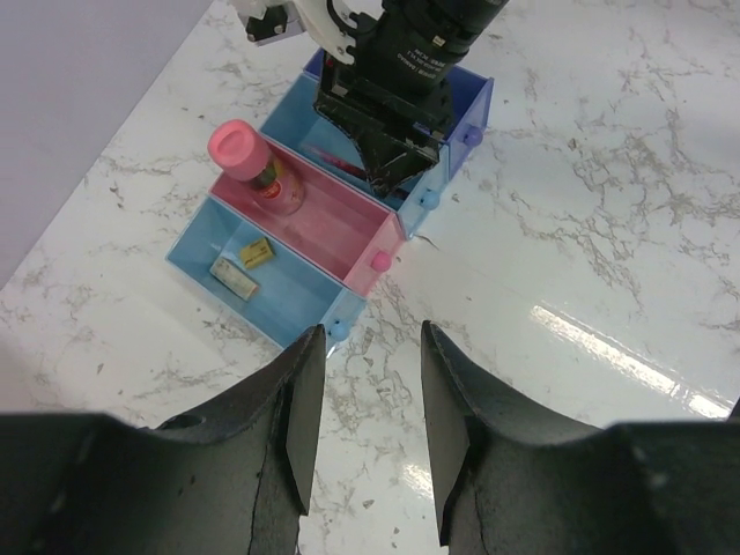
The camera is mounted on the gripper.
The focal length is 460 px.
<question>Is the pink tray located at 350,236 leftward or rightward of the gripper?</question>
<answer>left</answer>
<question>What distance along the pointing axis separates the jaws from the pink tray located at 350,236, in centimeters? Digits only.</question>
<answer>24.6</answer>
